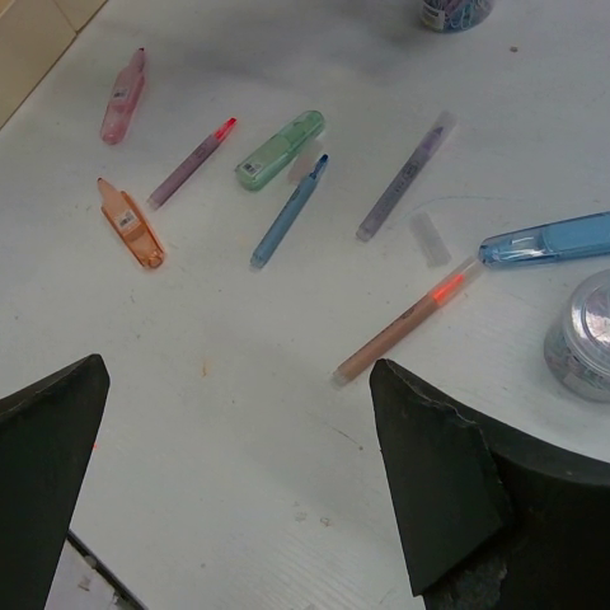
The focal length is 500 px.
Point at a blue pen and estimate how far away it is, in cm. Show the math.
Pixel: (277, 231)
Edge pixels: (253, 267), (327, 156)
Size in the image = √((327 − 253)² + (267 − 156)²) = 133 px
Actual size ≈ 10.6 cm
Distance from the camera = focal length × actual size / size in the image = 500 × 10.6 / 133 = 39.8 cm
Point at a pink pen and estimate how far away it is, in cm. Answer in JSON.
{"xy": [130, 81], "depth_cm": 48.4}
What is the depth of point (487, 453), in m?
0.08
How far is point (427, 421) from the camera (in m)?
0.10
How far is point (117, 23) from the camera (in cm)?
54.1
